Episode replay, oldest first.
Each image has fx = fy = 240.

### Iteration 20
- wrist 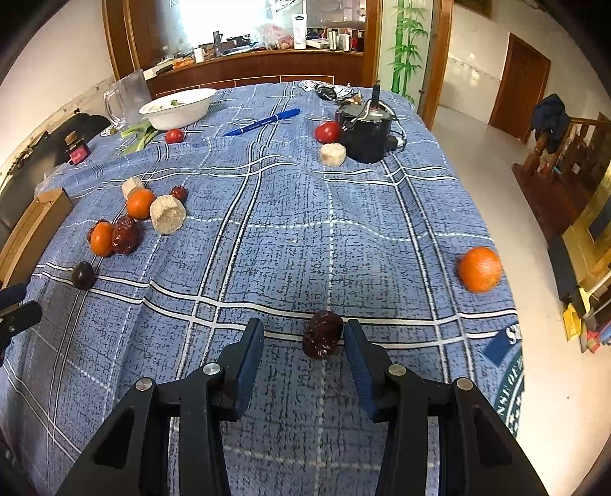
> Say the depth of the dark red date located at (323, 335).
The depth is 11.8 centimeters.

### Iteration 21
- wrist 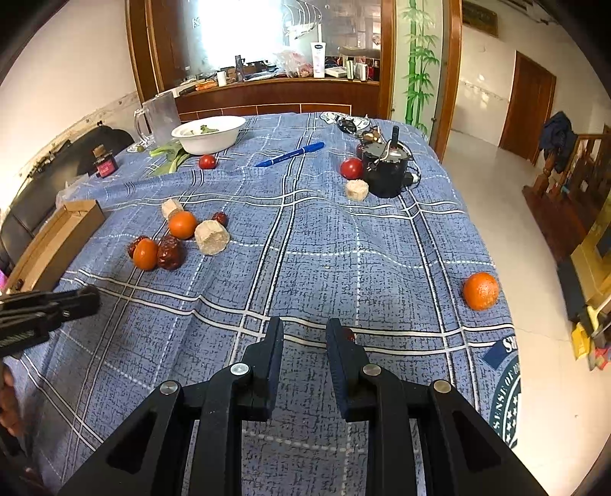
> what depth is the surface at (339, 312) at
17.4 centimeters.

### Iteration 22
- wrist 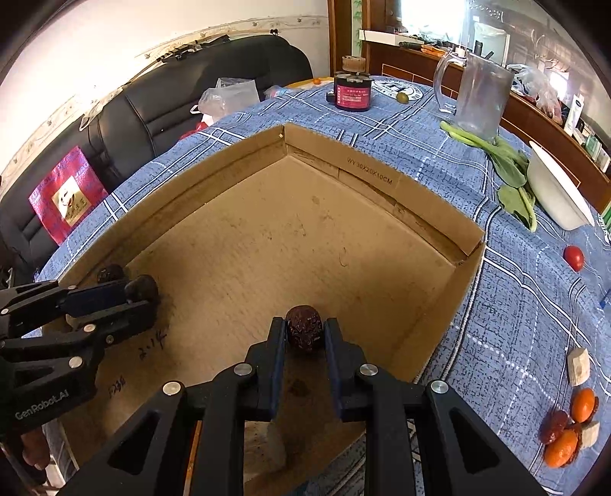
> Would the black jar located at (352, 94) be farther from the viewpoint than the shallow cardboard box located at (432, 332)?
Yes.
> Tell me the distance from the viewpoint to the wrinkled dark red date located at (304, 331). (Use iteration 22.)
Approximately 11.6 centimeters.

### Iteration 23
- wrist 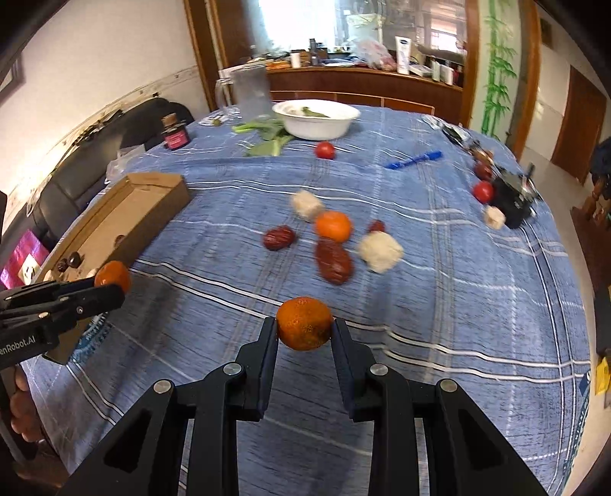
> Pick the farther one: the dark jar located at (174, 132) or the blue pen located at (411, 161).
Looks like the dark jar.
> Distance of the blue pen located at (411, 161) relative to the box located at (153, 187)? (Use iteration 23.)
I get 42.0 centimeters.
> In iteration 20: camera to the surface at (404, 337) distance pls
I'd say 12.2 centimeters.
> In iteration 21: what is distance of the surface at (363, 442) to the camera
Approximately 11.0 centimeters.
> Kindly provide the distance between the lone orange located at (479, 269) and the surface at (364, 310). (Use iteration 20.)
Around 8.0 centimeters, point to point.
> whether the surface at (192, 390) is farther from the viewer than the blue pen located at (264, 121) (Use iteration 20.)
No.
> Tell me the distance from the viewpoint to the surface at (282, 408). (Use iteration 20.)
I'd say 10.7 centimeters.
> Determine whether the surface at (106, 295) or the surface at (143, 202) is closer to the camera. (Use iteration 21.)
The surface at (106, 295), I think.
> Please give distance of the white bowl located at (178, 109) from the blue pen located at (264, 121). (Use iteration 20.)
About 15.2 centimeters apart.
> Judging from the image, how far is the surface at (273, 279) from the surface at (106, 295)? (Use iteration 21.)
I get 19.5 centimeters.
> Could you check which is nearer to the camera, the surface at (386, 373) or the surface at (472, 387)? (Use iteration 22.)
Going with the surface at (386, 373).
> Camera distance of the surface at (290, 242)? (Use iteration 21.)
Estimated at 22.6 centimeters.
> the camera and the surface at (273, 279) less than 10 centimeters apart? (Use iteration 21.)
No.
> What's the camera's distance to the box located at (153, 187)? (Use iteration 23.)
It's 32.7 centimeters away.
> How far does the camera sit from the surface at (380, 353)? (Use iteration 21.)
Depth: 14.7 centimeters.
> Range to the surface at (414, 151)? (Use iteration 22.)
It's 23.0 centimeters away.
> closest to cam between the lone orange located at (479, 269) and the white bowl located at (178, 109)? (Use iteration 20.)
The lone orange is nearer.
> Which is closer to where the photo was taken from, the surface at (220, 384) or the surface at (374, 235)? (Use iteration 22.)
The surface at (220, 384) sits closer.
